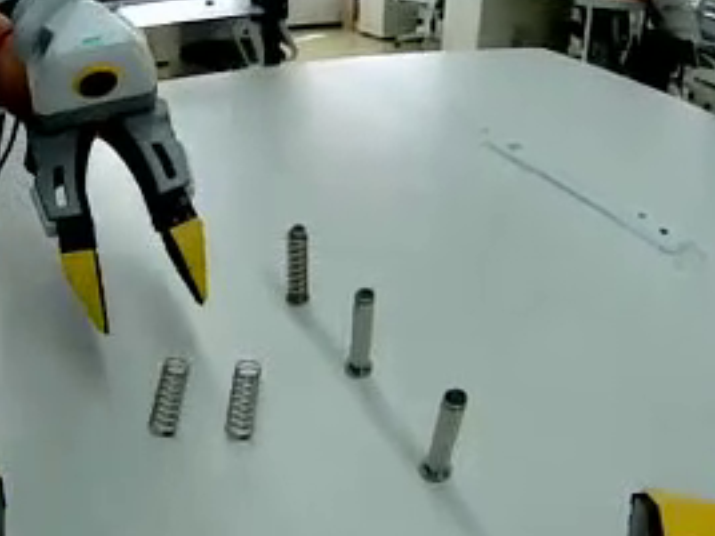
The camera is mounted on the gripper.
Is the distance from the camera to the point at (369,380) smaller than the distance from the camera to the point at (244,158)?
Yes

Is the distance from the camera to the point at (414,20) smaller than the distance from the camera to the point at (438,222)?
No

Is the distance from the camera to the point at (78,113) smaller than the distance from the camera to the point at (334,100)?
Yes

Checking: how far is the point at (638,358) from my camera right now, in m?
About 0.367 m

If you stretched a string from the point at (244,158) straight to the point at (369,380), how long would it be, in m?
About 0.352 m

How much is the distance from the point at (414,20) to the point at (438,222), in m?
About 4.812 m

